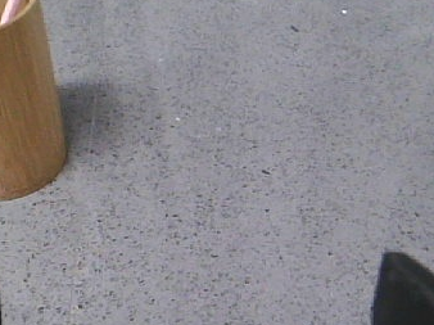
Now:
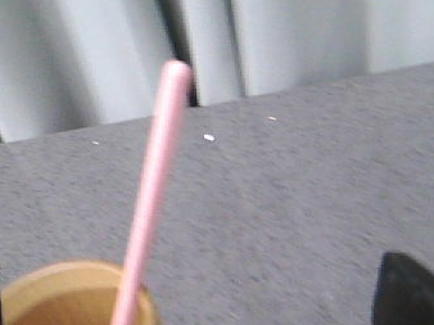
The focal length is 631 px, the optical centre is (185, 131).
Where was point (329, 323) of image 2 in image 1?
[157, 74]
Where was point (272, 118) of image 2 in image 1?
out of view
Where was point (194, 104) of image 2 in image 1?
out of view
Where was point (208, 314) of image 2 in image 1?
[69, 62]
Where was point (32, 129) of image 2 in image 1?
out of view
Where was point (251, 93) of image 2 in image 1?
out of view
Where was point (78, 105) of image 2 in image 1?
out of view
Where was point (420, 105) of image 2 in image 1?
out of view
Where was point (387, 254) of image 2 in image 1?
on the gripper
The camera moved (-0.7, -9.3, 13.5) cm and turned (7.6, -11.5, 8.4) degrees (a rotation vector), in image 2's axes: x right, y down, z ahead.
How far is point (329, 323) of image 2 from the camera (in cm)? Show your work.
In image 1: (157, 74)
Lens distortion: small
With the camera's turn undone = (157, 74) rotated by (-7.6, 11.5, -8.4) degrees = (282, 153)
Shift in y = 153 - 323 = -170 px
Pixels from centre = 153 - 131 = 22 px
Depth = (focal length * move down - pixels from centre * move ahead) / shift = (631 * (-9.3) - 22 * 13.5) / (-170) = (-5868.3 - 297) / (-170) = -6165.3 / (-170) = 36.3 cm
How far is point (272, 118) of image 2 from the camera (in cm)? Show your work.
In image 1: out of view, so can't triangulate
Depth by eye ≈ 54.3 cm
